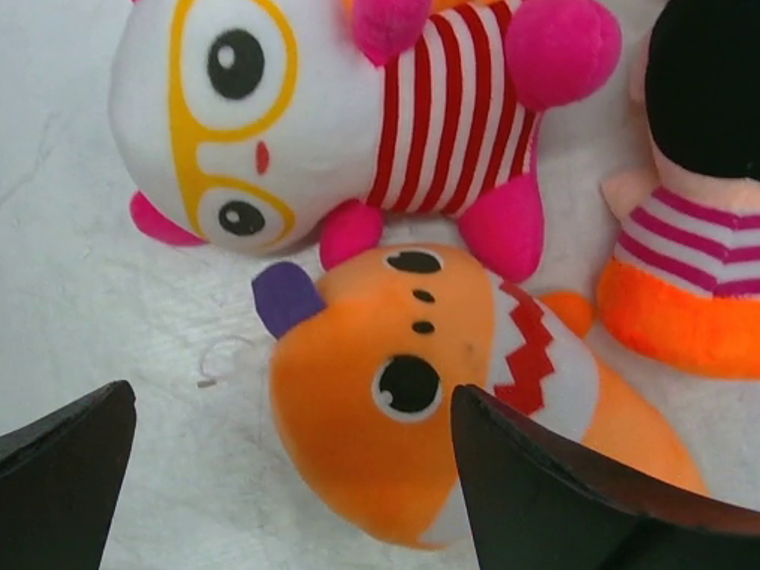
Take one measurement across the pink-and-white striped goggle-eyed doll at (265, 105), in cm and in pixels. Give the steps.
True span ≈ 17.1 cm
Edges: (111, 93), (539, 127)
Span in pixels = √((539 − 111)² + (127 − 93)²) = 429 px
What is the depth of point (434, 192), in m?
0.25
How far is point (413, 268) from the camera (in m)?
0.23
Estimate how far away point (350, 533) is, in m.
0.29
